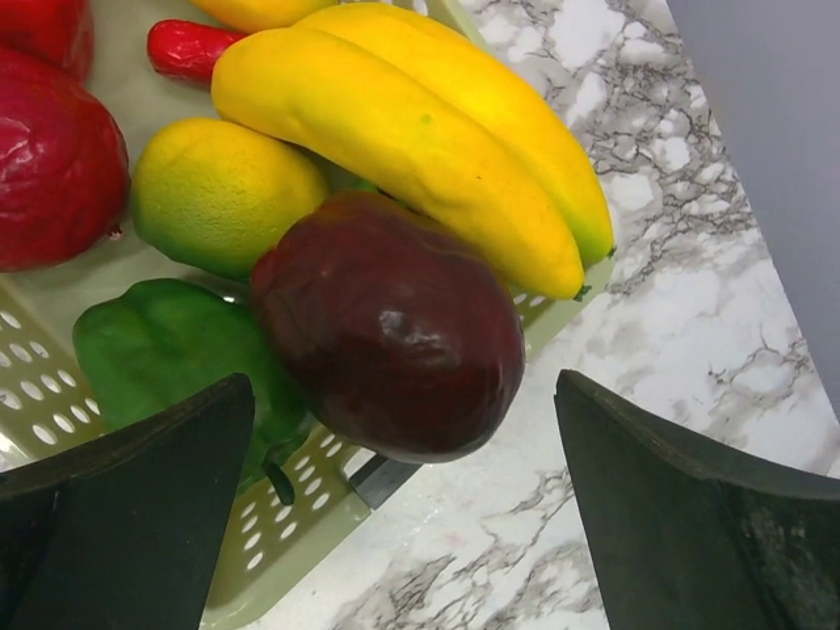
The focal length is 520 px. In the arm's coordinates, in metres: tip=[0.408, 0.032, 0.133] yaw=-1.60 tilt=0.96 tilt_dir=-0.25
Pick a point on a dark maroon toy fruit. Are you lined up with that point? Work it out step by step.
Dark maroon toy fruit: pixel (389, 318)
Going straight down, the gripper lands at: (402, 385)
Error right in the picture ~ -0.008 m
Error up in the picture ~ 0.019 m
Picture right, in the arm's axes = (cos(yaw), sin(yaw)) = (cos(-1.60), sin(-1.60)) = (-0.029, -1.000)
Picture up, in the arm's axes = (-sin(yaw), cos(yaw)) = (1.000, -0.029)
Move = error right * picture right + error up * picture up = -0.008 * (-0.029, -1.000) + 0.019 * (1.000, -0.029) = (0.019, 0.007) m
Goal = tip + move = (0.408, 0.032) + (0.019, 0.007) = (0.427, 0.039) m
Distance to move = sqrt(0.019**2 + 0.007**2) = 0.02025 m
Lined up (within 0.02 m)? 0.02025 >= 0.02, so no
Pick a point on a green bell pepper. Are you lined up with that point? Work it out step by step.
Green bell pepper: pixel (155, 344)
Going straight down, the gripper lands at: (402, 385)
Error right in the picture ~ -0.072 m
Error up in the picture ~ 0.013 m
Picture right, in the arm's axes = (cos(yaw), sin(yaw)) = (cos(-1.60), sin(-1.60)) = (-0.029, -1.000)
Picture up, in the arm's axes = (-sin(yaw), cos(yaw)) = (1.000, -0.029)
Move = error right * picture right + error up * picture up = -0.072 * (-0.029, -1.000) + 0.013 * (1.000, -0.029) = (0.015, 0.072) m
Goal = tip + move = (0.408, 0.032) + (0.015, 0.072) = (0.423, 0.104) m
Distance to move = sqrt(0.015**2 + 0.072**2) = 0.074 m
Lined up (within 0.02 m)? 0.074 >= 0.02, so no
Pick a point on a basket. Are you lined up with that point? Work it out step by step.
Basket: pixel (276, 544)
Going straight down, the gripper lands at: (402, 385)
Error right in the picture ~ -0.034 m
Error up in the picture ~ -0.055 m
Picture right, in the arm's axes = (cos(yaw), sin(yaw)) = (cos(-1.60), sin(-1.60)) = (-0.029, -1.000)
Picture up, in the arm's axes = (-sin(yaw), cos(yaw)) = (1.000, -0.029)
Move = error right * picture right + error up * picture up = -0.034 * (-0.029, -1.000) + (-0.055) * (1.000, -0.029) = (-0.054, 0.036) m
Goal = tip + move = (0.408, 0.032) + (-0.054, 0.036) = (0.354, 0.068) m
Distance to move = sqrt((-0.054)**2 + 0.036**2) = 0.065 m
Lined up (within 0.02 m)? 0.065 >= 0.02, so no
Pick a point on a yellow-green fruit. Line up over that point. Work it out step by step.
Yellow-green fruit: pixel (219, 189)
Going straight down, the gripper lands at: (402, 385)
Error right in the picture ~ -0.053 m
Error up in the picture ~ 0.065 m
Picture right, in the arm's axes = (cos(yaw), sin(yaw)) = (cos(-1.60), sin(-1.60)) = (-0.029, -1.000)
Picture up, in the arm's axes = (-sin(yaw), cos(yaw)) = (1.000, -0.029)
Move = error right * picture right + error up * picture up = -0.053 * (-0.029, -1.000) + 0.065 * (1.000, -0.029) = (0.067, 0.051) m
Goal = tip + move = (0.408, 0.032) + (0.067, 0.051) = (0.475, 0.083) m
Distance to move = sqrt(0.067**2 + 0.051**2) = 0.084 m
Lined up already (within 0.02 m)? 0.084 >= 0.02, so no
